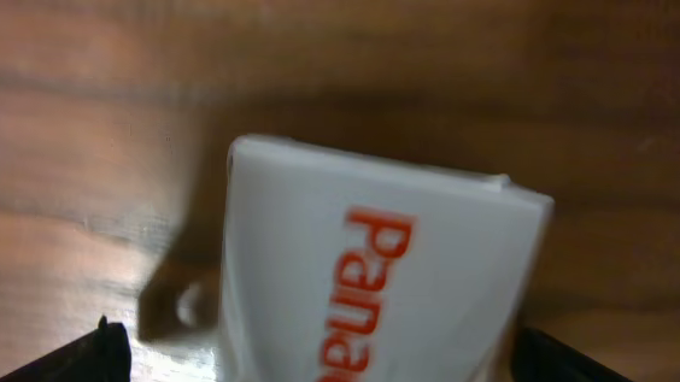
gripper to the white box at [379, 252]: go left or go right? Tell me briefly.
Right, no doubt.
